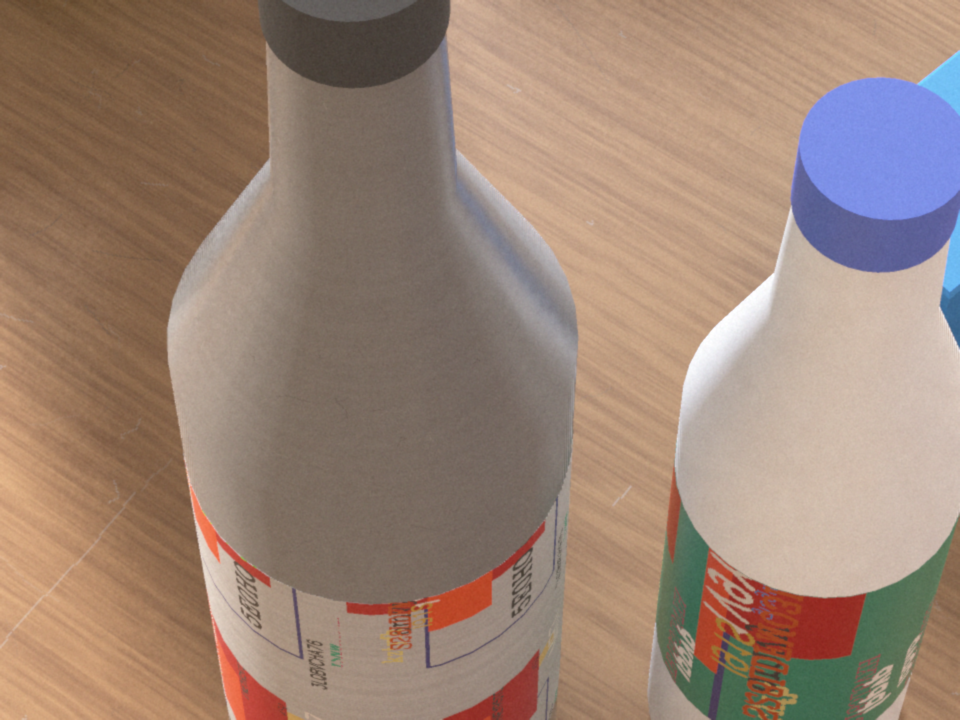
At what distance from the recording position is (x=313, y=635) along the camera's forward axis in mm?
588

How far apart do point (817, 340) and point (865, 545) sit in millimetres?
55

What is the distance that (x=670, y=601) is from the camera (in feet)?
2.166

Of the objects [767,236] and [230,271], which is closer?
[230,271]

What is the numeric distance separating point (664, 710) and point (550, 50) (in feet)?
0.674

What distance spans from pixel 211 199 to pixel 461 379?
28.1 cm

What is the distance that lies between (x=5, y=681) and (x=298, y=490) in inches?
8.32

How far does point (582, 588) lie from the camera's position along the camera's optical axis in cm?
74.0

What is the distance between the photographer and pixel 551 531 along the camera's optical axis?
59.1cm

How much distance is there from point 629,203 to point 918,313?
0.251 metres

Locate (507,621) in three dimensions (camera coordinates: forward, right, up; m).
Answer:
(0.600, 0.005, -0.052)

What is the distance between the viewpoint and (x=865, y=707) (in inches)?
26.25

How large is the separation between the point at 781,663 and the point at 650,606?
3.95 inches

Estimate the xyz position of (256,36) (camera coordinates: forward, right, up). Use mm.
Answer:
(825, -61, 88)

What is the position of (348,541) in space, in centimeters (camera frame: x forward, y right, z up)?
(55.0, -2.4, -3.3)

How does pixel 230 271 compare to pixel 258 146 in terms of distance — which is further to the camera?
pixel 258 146

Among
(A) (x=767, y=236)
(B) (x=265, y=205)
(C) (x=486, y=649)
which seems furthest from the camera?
(A) (x=767, y=236)

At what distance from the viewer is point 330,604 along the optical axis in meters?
0.573

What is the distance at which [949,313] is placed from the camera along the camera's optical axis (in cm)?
73.7

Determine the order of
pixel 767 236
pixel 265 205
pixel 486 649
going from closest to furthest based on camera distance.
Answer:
1. pixel 265 205
2. pixel 486 649
3. pixel 767 236

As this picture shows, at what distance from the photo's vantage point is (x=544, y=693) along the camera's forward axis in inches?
25.89

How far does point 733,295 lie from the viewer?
2.568 feet
